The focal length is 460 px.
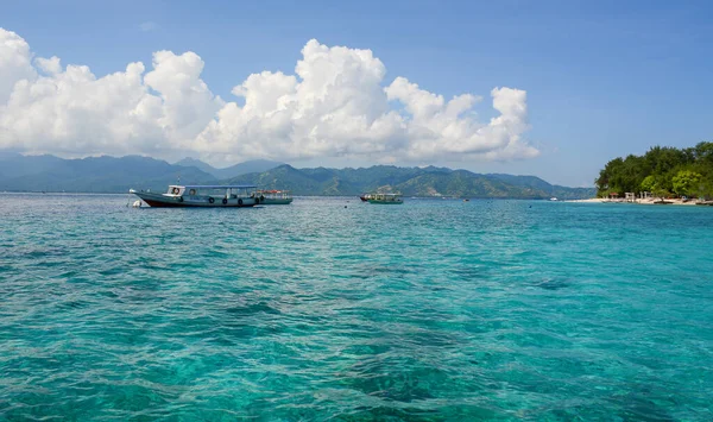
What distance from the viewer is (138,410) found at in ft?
29.4

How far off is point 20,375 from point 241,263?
19.0 metres

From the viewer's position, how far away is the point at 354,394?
31.9 feet

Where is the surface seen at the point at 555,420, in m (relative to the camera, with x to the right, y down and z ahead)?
(3.82, 4.01, 8.79)

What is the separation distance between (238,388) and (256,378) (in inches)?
23.9

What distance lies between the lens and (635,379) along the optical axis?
35.6 ft

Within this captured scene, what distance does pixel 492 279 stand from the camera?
24.6m

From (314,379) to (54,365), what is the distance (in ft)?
21.0

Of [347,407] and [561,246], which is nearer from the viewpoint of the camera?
[347,407]

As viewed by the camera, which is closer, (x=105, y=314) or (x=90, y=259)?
(x=105, y=314)

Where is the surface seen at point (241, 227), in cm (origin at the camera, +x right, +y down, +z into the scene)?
(-1565, 227, 6256)

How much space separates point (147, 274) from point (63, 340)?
12.0 metres

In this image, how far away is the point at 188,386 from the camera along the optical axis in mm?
10172

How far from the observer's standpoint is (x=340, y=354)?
12.3m

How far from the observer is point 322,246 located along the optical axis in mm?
40250

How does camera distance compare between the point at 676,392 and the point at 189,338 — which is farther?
the point at 189,338

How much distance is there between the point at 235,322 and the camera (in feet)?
50.1

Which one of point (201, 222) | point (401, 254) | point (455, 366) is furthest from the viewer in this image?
point (201, 222)

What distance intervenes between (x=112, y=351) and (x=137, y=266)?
635 inches

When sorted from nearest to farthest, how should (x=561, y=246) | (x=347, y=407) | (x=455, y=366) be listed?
(x=347, y=407) → (x=455, y=366) → (x=561, y=246)

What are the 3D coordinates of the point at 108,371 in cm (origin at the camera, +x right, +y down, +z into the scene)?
(-585, 379, 1082)

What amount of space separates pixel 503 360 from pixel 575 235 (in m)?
48.3

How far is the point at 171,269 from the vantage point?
2656 centimetres
